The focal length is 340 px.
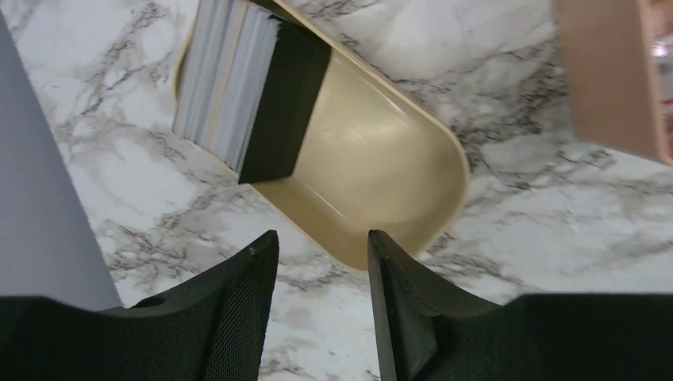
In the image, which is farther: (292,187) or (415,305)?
(292,187)

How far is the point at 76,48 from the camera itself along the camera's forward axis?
0.288 meters

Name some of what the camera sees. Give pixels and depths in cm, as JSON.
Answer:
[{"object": "beige tray", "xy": [382, 175], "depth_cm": 22.9}]

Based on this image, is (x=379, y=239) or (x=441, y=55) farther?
(x=441, y=55)

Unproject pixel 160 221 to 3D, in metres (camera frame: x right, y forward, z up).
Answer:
(-0.160, 0.306, -0.024)

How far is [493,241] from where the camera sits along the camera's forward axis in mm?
220

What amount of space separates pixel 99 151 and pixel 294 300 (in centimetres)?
22.2

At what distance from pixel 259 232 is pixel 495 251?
6.82 inches

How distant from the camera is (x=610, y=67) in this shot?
0.437 ft

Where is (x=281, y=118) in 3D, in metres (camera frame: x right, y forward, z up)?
(-0.035, 0.208, 0.046)

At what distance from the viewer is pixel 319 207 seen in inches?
9.49

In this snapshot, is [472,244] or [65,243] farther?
[65,243]

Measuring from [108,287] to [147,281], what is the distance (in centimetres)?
7.3

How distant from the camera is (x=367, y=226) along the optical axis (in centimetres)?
23.7

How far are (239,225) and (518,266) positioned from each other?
0.678 feet

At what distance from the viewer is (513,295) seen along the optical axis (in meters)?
0.224

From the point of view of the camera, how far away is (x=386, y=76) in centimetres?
21.6

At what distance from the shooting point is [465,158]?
0.204m
